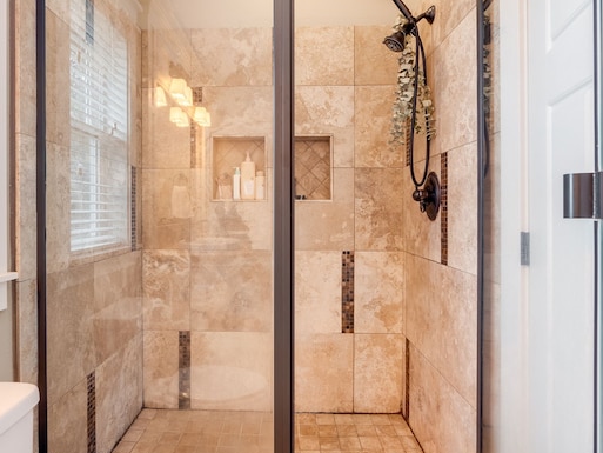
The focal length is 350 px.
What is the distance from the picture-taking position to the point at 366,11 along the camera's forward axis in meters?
1.90

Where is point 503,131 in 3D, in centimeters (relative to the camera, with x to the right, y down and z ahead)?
(59, -28, 108)

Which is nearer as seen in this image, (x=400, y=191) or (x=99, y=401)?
(x=99, y=401)

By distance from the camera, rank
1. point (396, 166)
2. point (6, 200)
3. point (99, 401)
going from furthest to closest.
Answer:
1. point (396, 166)
2. point (99, 401)
3. point (6, 200)

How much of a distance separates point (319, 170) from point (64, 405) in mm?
1535

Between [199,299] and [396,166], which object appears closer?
[199,299]

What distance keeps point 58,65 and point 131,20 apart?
26 cm

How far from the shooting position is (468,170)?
1250 millimetres

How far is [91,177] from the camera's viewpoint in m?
1.02

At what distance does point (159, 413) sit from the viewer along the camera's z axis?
3.38 ft

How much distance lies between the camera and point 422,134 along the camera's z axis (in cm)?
162

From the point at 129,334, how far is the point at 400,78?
1497 millimetres

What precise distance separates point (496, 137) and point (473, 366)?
2.44ft

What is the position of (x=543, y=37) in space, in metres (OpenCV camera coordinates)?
(0.61, -0.48, 0.93)

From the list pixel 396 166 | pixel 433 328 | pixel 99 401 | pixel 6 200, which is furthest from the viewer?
pixel 396 166

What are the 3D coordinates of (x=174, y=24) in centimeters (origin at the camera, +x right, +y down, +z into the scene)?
(-37, -59, 97)

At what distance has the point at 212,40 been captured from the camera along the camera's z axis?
97 cm

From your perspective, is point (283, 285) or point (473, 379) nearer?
point (283, 285)

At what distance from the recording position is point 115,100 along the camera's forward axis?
1.01 m

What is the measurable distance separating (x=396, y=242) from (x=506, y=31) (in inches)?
44.4

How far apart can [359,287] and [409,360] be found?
443 millimetres

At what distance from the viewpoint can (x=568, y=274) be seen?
88cm

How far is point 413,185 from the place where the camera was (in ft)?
5.98
